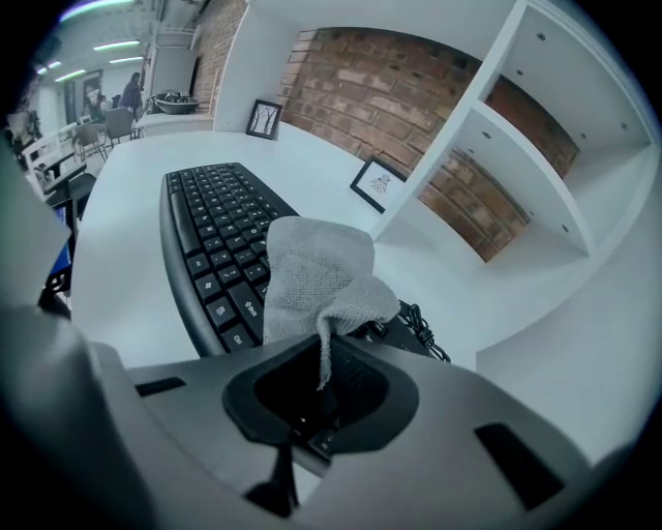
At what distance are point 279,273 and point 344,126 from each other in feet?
1.956

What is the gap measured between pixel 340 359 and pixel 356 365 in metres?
0.018

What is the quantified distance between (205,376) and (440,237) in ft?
1.621

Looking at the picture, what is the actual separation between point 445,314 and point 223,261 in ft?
1.031

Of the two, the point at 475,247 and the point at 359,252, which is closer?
the point at 359,252

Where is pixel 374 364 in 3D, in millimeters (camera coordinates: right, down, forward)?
(22, 50, 65)

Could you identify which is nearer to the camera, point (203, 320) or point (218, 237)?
point (203, 320)

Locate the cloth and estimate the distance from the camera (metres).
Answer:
(316, 277), 0.123 metres

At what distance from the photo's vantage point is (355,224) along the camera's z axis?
0.971 ft

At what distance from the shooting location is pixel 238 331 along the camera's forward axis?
0.313 ft

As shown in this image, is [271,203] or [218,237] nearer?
[218,237]

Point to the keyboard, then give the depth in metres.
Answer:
(211, 233), 0.134 metres

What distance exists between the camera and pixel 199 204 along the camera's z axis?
0.493 feet

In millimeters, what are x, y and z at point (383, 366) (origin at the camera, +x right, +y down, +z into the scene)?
(25, 49, 62)

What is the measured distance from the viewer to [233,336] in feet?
0.302

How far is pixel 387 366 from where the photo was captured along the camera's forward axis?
0.062 metres

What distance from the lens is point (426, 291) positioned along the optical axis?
0.237 metres

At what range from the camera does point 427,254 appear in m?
0.326

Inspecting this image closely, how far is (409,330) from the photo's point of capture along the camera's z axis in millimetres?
148
